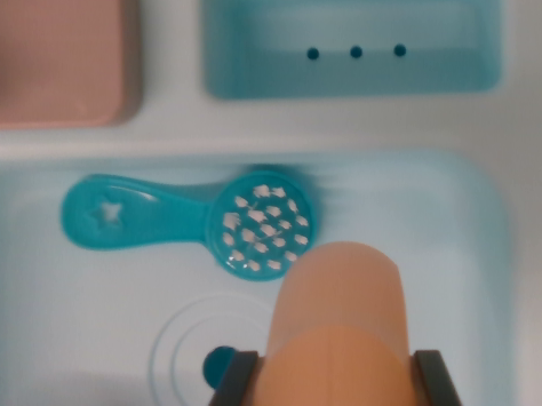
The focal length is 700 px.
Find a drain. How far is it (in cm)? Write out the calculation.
Position in the image: (215, 361)
Edge pixels: (206, 382), (224, 345)
Apparent span = √((224 - 206)² + (382 - 345)²) = 41 px
Physical span ≈ 1.6 cm
Depth = focal length · physical span / apparent span = 700 · 1.6 / 41 = 27.3 cm
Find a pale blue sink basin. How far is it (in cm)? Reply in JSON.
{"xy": [460, 235], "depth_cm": 26.8}
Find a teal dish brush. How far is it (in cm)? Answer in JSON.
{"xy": [197, 223], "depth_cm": 26.5}
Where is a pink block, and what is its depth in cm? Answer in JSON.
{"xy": [42, 41], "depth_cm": 20.1}
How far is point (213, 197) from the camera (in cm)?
26.9
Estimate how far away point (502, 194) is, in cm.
21.1
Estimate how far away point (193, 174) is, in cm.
27.1
